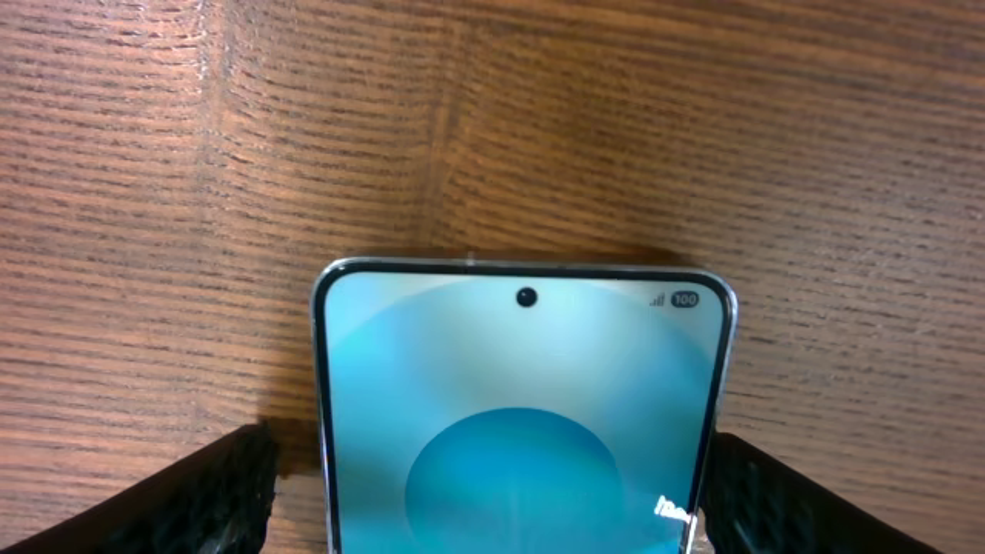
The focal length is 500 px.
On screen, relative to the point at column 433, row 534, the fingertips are higher.
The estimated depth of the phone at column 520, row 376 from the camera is 3 in.
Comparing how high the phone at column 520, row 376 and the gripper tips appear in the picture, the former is higher.
